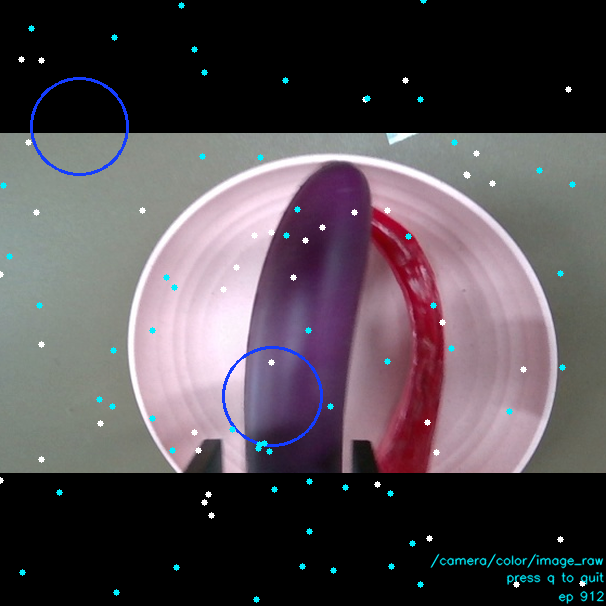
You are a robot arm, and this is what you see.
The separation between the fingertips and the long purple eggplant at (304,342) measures six centimetres.
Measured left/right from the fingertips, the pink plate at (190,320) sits five centimetres left.
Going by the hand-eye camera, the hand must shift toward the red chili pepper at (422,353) up.
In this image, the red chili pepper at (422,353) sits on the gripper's right.
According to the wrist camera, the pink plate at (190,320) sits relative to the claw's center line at five centimetres up.
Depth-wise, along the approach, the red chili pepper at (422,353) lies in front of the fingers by four centimetres.
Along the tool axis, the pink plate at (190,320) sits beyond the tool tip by five centimetres.
